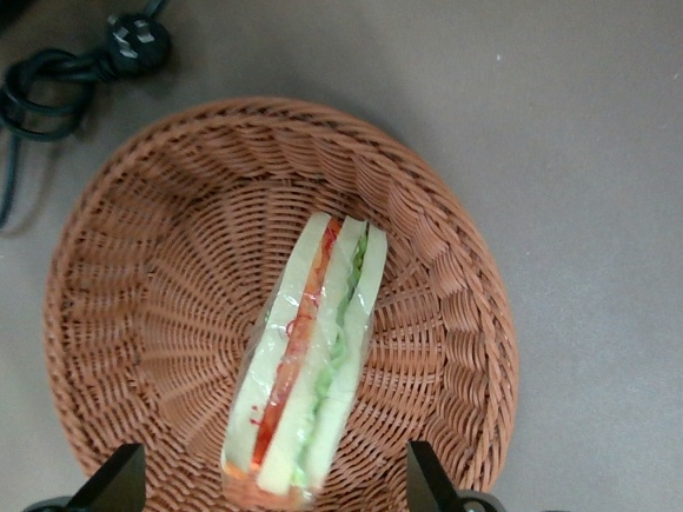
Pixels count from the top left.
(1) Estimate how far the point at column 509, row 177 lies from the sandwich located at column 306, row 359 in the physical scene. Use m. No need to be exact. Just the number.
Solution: 0.16
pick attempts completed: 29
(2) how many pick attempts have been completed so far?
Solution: 29 pick attempts have been completed so far.
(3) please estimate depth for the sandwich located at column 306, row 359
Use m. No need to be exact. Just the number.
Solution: 0.20
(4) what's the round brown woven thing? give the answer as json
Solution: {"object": "basket"}
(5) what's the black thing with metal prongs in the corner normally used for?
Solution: plugging something into a power outlet
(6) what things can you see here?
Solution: a wrapped sandwich, a wicker basket, a black power cord with a plug, gripper fingers
